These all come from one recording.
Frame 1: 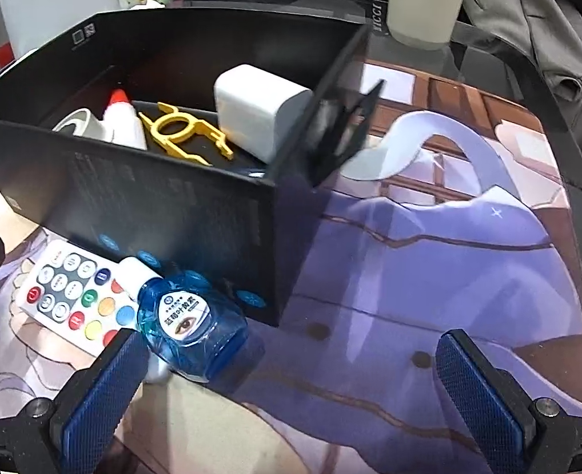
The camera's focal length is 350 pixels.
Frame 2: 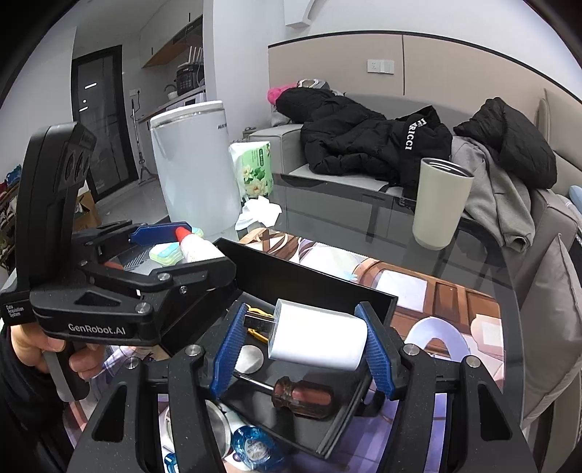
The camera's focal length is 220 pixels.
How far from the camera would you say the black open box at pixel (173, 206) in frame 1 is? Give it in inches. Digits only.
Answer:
3.6
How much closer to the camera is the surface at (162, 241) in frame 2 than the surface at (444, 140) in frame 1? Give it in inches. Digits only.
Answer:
1.1
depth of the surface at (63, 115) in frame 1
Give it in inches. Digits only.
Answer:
7.0
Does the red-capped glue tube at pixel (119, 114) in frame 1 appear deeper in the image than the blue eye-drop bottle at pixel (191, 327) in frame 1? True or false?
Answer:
True.
